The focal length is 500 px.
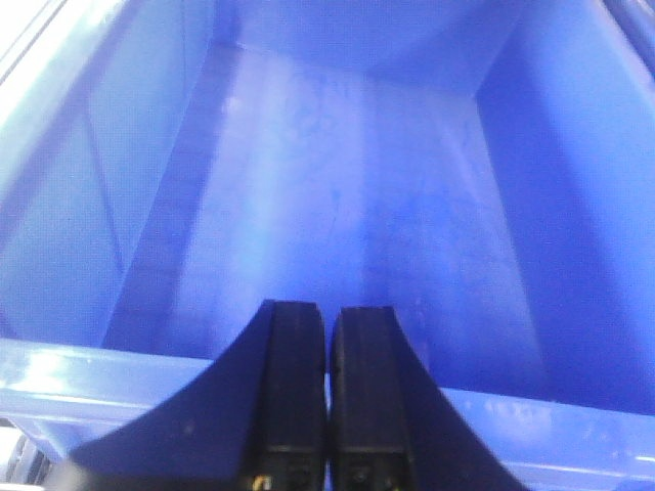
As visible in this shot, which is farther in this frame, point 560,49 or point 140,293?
point 560,49

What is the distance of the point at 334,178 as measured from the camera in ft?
1.510

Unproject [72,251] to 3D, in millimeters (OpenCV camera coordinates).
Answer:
(-121, 15, 252)

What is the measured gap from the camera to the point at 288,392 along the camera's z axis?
0.283 ft

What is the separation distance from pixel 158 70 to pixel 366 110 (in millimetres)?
241

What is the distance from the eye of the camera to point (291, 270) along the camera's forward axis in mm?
384

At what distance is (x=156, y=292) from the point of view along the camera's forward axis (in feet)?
1.142

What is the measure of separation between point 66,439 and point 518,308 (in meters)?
0.335

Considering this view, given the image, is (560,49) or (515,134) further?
(515,134)

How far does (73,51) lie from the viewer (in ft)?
0.787

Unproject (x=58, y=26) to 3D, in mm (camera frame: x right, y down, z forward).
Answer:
(-125, -95, 247)

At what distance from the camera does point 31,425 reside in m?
0.163

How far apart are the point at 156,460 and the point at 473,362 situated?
340mm

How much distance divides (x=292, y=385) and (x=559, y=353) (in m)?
0.330

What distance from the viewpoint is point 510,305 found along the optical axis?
0.404 metres

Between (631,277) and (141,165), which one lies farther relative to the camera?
(141,165)

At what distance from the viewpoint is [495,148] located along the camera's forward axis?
1.696 ft

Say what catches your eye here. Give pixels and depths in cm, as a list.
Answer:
- empty blue bin [61,381]: 14.8 cm
